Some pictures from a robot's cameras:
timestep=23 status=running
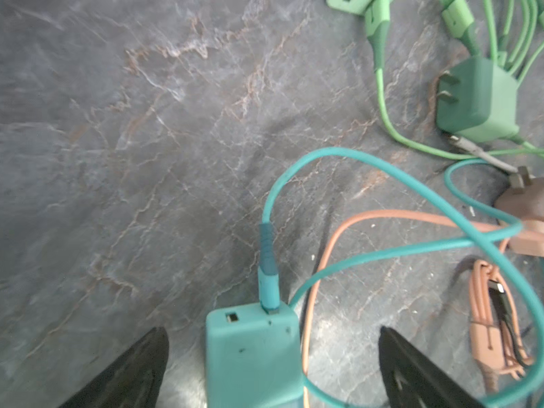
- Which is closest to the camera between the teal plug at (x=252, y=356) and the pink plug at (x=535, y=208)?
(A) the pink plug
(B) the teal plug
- B
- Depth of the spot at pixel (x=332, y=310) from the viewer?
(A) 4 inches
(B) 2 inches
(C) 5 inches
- C
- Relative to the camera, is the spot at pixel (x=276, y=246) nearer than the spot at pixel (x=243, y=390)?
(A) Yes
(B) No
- B
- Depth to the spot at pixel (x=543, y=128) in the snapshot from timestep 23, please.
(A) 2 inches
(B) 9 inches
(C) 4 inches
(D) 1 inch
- B
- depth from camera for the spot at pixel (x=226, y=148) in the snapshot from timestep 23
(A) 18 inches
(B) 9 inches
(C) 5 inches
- C
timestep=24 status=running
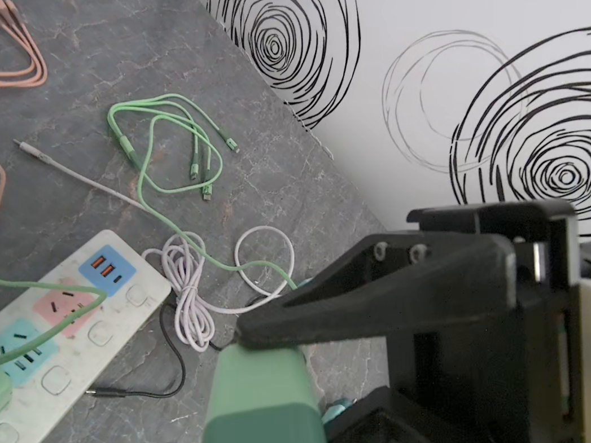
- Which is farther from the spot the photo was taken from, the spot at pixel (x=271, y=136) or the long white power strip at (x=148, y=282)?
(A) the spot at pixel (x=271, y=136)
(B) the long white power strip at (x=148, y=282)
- A
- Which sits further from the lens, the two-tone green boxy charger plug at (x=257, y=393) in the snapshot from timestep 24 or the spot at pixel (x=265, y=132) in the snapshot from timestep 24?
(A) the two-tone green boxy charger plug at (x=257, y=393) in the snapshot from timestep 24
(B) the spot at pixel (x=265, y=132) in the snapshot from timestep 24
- B
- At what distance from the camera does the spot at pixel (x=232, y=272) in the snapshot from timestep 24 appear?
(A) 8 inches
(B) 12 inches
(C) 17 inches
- C
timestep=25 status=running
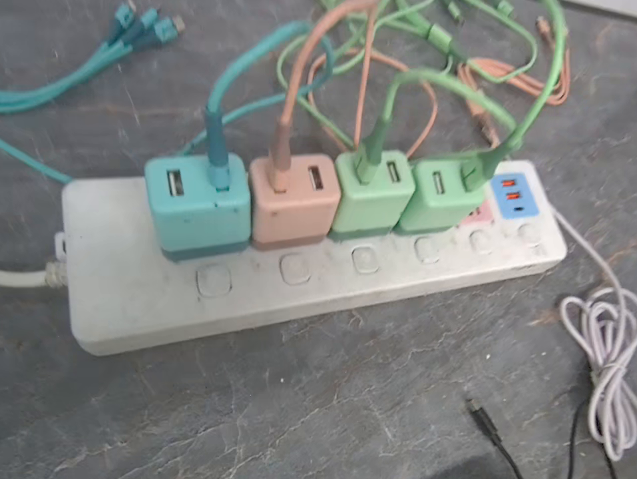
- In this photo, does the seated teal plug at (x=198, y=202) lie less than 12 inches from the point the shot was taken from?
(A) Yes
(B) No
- A
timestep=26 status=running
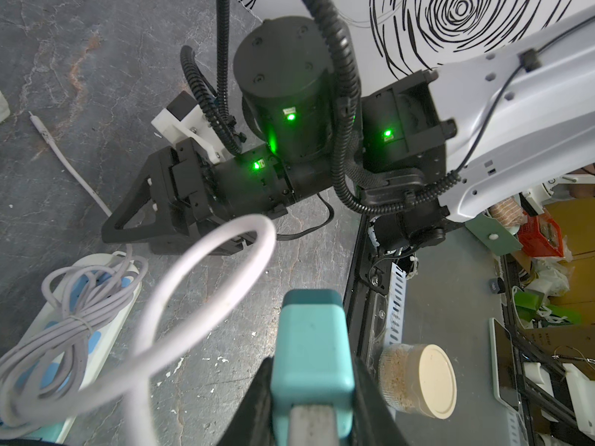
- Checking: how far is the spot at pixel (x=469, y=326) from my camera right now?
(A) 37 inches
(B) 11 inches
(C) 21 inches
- C
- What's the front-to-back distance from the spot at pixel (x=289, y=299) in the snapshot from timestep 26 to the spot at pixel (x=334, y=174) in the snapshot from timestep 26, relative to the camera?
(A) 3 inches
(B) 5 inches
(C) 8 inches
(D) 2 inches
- A
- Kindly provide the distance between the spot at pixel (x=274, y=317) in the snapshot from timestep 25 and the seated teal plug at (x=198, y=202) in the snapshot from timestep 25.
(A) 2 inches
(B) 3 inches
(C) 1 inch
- B
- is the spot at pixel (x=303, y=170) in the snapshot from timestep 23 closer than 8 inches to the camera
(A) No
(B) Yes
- B
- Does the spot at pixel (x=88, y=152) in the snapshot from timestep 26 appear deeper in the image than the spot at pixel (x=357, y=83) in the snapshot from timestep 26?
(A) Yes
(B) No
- A
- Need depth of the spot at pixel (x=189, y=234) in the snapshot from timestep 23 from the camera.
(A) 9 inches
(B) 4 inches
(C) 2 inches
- B
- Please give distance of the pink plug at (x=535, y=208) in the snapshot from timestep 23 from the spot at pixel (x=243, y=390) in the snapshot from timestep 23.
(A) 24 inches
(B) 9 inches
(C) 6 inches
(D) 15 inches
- B
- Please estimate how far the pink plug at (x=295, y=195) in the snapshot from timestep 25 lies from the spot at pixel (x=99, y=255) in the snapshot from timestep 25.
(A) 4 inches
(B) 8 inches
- A
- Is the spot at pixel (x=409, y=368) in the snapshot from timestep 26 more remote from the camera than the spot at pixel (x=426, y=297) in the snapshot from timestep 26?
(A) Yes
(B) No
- B
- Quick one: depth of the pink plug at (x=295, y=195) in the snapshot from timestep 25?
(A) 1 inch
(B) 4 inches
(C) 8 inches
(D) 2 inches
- C
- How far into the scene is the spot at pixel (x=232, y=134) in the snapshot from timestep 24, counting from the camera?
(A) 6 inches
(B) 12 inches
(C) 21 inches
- C
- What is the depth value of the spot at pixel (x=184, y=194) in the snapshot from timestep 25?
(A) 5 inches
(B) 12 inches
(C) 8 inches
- C
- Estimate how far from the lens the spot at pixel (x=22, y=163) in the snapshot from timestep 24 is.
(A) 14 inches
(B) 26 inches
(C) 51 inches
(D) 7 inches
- A
